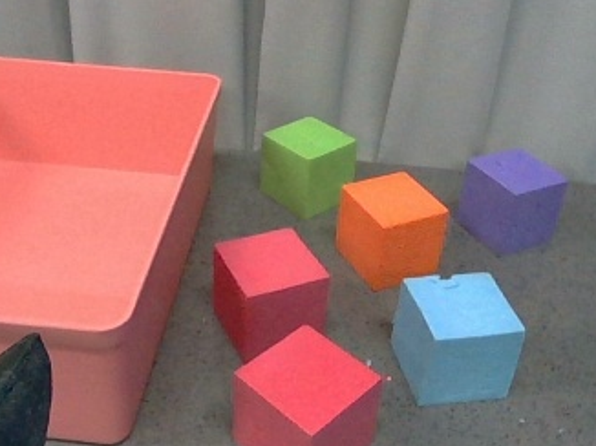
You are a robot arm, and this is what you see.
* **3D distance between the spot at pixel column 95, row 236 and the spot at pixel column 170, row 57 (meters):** 0.207
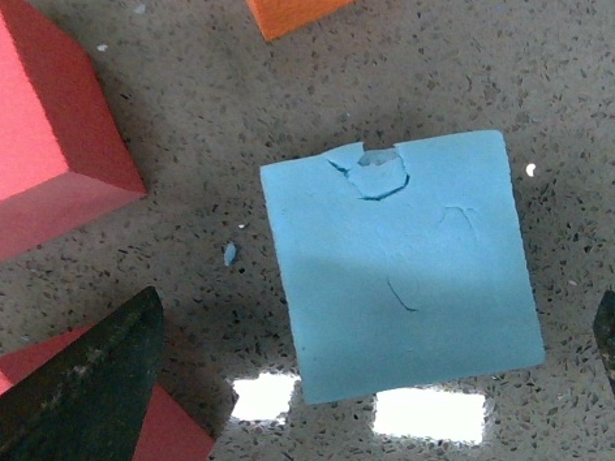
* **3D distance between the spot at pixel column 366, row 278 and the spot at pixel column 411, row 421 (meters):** 0.084
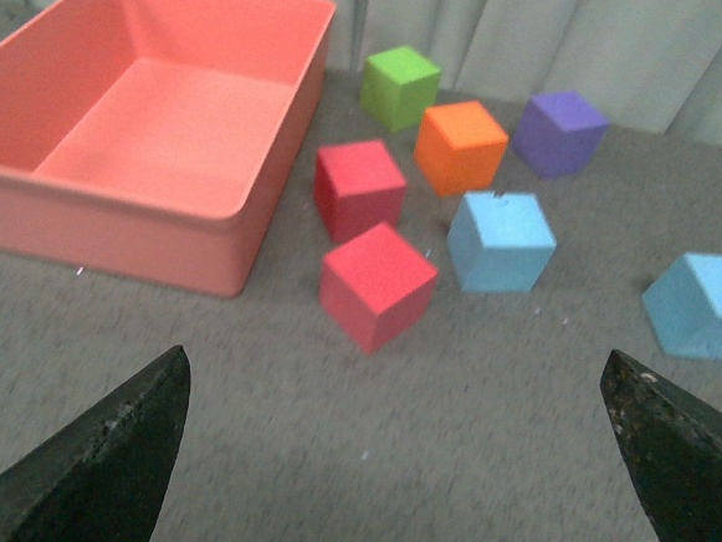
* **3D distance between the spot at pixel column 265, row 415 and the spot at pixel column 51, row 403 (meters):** 0.139
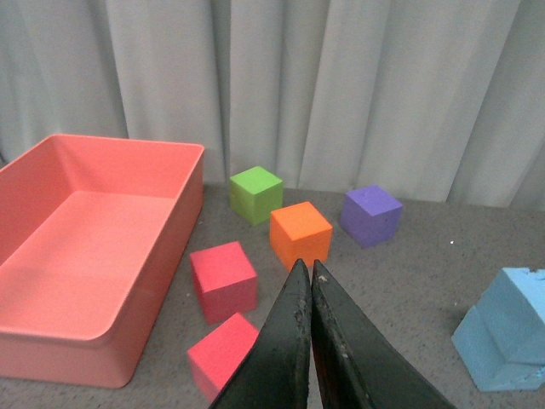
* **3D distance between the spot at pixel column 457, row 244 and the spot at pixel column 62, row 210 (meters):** 0.621
